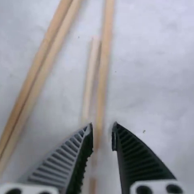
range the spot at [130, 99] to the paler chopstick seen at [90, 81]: 3.2 cm
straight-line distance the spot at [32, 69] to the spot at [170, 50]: 9.5 cm
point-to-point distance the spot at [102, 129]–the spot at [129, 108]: 2.6 cm
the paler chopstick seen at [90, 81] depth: 12.9 cm
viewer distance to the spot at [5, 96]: 14.1 cm
